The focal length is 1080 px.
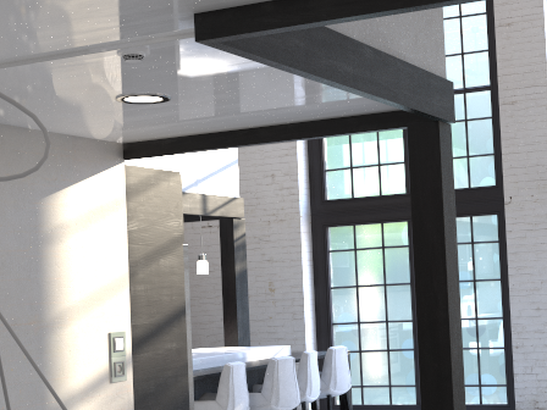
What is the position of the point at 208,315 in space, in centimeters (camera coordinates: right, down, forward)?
(-77, 133, 1314)

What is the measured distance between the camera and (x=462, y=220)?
11.9 meters

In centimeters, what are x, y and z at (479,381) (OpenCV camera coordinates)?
(225, 194, 1169)

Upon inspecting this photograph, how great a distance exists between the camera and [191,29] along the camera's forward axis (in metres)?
3.45

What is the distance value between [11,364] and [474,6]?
8.23m

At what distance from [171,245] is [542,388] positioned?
19.8 feet

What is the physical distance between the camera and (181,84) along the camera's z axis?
4.32m

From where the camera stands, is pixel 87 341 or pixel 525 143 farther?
pixel 525 143

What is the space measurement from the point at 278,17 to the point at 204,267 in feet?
23.5

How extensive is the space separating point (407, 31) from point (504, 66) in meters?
7.09

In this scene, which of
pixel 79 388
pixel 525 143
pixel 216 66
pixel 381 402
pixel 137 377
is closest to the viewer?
pixel 216 66

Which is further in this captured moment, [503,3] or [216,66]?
[503,3]

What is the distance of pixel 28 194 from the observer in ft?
17.2

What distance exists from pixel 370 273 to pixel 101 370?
7128 millimetres

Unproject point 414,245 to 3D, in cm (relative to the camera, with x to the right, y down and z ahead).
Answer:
(64, 19, 487)

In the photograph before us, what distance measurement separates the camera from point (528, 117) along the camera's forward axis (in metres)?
11.2

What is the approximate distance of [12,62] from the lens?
3.84 metres

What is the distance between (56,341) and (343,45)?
7.27ft

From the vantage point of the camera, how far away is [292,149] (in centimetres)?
1266

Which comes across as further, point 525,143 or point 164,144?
point 525,143

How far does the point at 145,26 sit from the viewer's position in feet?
11.1

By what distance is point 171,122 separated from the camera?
206 inches

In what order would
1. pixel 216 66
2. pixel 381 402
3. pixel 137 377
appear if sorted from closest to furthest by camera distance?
pixel 216 66 < pixel 137 377 < pixel 381 402
